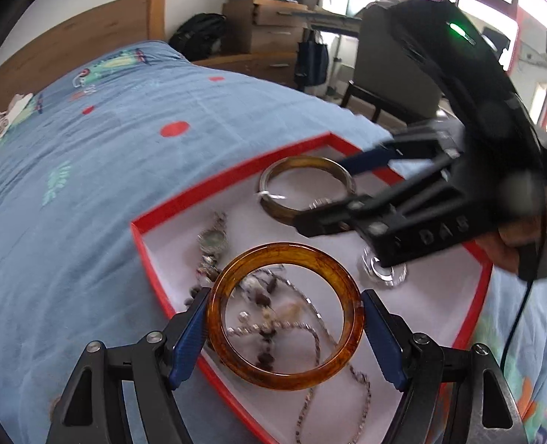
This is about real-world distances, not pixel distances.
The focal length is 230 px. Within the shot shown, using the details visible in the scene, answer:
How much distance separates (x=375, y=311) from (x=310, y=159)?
137 mm

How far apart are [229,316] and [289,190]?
0.408 feet

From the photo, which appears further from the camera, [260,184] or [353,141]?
[353,141]

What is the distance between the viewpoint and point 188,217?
0.17 metres

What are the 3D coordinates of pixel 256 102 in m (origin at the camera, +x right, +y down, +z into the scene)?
(-0.031, -0.206, 0.356)

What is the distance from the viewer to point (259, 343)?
124mm

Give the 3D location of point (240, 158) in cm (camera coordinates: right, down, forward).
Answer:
(-3.5, -6.7, 23.4)

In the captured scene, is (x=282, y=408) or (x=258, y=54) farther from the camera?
(x=258, y=54)

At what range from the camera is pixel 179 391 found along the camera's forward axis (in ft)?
0.32

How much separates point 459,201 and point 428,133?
0.09 meters

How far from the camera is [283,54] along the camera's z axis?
1.33 m

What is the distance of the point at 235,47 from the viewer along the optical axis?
1.24 metres

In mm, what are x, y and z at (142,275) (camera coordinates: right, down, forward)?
(-97, 38, 146)

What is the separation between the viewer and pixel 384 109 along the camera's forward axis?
2.550 feet

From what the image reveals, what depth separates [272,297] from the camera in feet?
0.48

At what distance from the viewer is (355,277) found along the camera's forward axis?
6.15 inches

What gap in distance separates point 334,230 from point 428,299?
10.5cm

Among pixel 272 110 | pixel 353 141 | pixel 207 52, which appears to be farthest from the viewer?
pixel 207 52

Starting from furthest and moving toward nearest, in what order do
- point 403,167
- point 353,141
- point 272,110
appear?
1. point 272,110
2. point 353,141
3. point 403,167

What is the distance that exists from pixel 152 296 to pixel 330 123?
1.025 feet

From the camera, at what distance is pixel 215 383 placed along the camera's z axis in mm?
83

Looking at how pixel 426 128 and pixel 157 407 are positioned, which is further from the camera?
pixel 426 128
